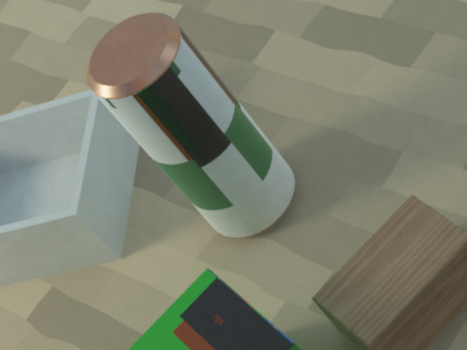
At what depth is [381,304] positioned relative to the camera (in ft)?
2.21

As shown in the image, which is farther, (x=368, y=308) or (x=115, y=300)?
(x=115, y=300)

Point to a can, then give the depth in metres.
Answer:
(190,124), 0.716 metres

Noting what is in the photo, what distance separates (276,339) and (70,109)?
0.27 m

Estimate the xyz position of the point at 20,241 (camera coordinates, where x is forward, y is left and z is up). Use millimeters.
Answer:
(819, 120, -37)

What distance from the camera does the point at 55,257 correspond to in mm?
829

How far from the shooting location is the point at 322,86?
827mm

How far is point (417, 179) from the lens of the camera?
753 mm

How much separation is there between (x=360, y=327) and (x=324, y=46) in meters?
0.23

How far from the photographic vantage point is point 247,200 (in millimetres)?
760

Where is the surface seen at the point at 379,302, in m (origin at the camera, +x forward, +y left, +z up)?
(0.673, -0.068, -0.059)

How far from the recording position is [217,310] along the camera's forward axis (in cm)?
67.4

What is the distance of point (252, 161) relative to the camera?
751 mm

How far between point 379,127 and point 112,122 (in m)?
0.16

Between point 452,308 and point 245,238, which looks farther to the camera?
point 245,238

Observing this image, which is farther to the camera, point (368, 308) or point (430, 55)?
point (430, 55)

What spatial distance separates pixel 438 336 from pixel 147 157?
9.65 inches

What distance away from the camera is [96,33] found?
95.9 centimetres
